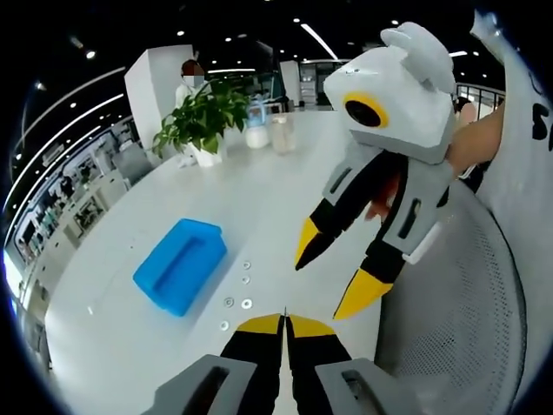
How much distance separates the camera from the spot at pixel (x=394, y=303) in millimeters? 199
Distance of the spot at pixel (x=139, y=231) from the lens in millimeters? 450
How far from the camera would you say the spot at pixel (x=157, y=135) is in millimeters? 589
